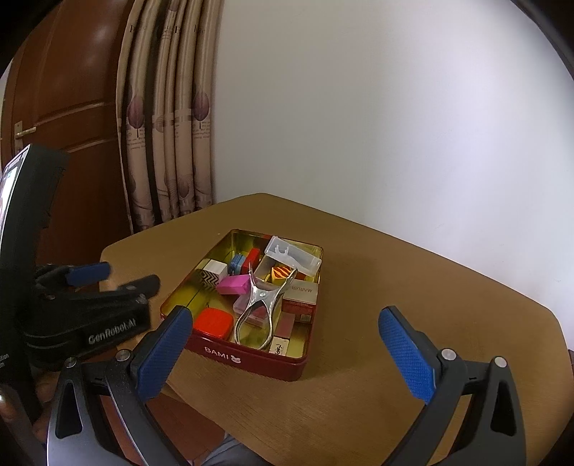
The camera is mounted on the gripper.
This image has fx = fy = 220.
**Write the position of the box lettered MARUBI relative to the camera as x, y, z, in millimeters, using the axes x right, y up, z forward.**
[19, -70, 281]

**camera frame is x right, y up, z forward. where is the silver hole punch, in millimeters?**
[-27, -64, 260]

